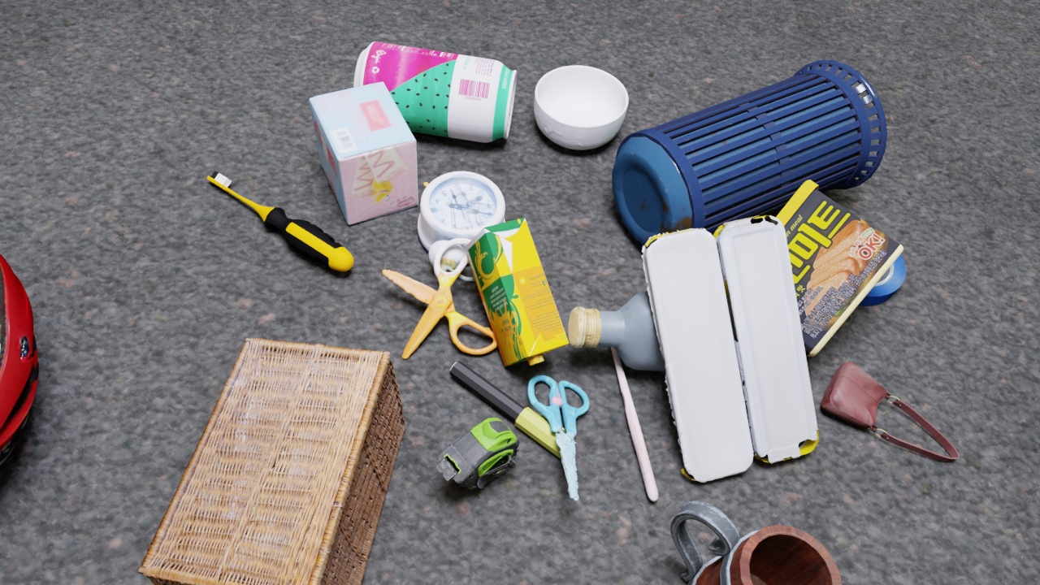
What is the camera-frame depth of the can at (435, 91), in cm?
81.1
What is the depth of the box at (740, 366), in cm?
62.1
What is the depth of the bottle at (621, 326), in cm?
65.2
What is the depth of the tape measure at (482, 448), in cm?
58.5
